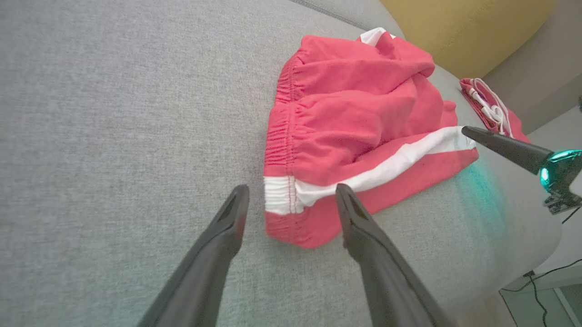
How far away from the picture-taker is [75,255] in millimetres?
100

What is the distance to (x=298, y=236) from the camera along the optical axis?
0.420 feet

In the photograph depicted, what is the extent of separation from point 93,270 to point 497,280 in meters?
0.369

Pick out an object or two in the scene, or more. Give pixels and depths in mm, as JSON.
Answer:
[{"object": "shorts", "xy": [364, 122], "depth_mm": 141}]

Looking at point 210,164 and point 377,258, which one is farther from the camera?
point 210,164

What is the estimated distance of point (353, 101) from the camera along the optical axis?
0.460 ft

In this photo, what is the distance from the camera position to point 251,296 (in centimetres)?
12.6

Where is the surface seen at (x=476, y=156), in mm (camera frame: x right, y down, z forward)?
(238, -23, 277)

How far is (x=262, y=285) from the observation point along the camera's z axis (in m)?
0.130

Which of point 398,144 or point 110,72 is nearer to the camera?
point 110,72

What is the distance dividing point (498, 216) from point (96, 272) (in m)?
0.414

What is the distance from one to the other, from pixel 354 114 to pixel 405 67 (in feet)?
0.388

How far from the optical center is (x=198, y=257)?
6.8cm

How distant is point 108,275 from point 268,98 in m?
0.160

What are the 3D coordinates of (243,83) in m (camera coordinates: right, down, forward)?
(-0.041, -0.077, 0.188)

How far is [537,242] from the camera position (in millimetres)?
323

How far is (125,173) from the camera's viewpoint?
0.122 meters

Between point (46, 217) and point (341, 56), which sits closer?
point (46, 217)
